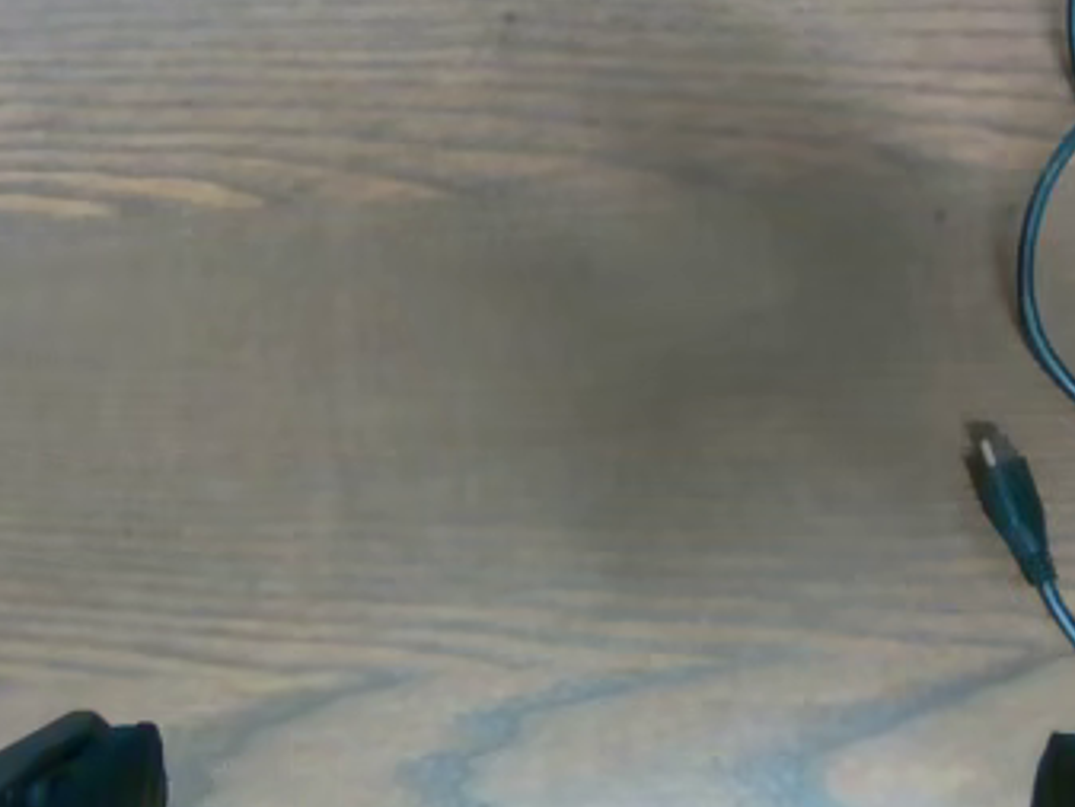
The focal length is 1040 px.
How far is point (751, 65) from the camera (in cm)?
41.4
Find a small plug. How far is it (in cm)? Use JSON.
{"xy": [1000, 473], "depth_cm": 35.3}
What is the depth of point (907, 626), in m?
0.35
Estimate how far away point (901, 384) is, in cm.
37.1
